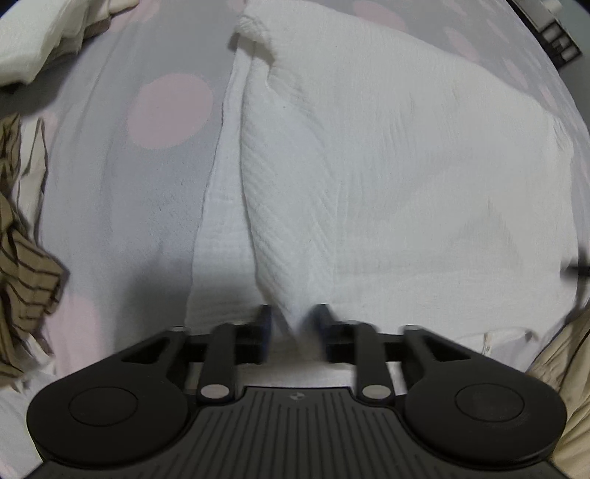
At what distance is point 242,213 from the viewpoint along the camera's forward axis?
0.162 metres

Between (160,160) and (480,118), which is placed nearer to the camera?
(160,160)

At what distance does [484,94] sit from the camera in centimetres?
22.1

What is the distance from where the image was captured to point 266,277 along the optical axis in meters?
0.147

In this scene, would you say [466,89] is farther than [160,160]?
Yes

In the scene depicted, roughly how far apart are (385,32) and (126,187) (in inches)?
10.84

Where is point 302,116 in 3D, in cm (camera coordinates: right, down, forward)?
(0.4, -8.8, 17.2)

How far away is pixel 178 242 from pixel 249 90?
0.115 meters

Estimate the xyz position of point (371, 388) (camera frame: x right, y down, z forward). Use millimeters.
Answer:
(20, 38, 64)

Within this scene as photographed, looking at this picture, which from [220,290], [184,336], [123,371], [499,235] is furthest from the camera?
[499,235]

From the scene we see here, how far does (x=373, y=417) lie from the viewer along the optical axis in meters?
0.053

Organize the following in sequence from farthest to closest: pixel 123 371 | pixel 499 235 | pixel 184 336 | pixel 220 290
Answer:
pixel 499 235 → pixel 220 290 → pixel 184 336 → pixel 123 371

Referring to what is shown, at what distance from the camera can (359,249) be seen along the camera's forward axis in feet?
0.563

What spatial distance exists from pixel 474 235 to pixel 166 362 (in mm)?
226

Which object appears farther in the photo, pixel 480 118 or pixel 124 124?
pixel 480 118

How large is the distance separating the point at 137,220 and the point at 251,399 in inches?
5.80

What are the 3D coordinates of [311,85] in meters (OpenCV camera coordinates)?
(0.011, -0.117, 0.175)

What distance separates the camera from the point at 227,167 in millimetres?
167

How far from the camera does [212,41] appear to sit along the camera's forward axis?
193 millimetres

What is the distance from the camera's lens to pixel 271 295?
0.479 feet

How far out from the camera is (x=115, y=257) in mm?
153

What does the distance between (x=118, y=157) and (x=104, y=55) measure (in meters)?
0.139

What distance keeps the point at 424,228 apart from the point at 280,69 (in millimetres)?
158
